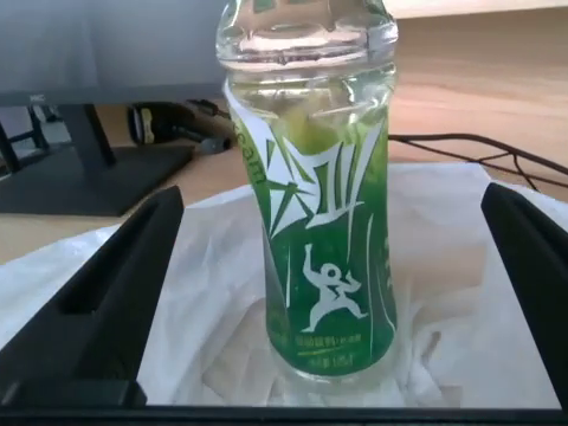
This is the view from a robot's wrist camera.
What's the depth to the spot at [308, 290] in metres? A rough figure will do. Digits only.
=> 0.16
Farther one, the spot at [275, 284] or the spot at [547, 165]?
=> spot at [547, 165]
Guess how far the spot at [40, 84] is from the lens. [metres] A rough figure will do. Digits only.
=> 0.44
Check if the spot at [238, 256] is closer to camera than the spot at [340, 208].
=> No
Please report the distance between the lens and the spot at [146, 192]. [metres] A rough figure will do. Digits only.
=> 0.44
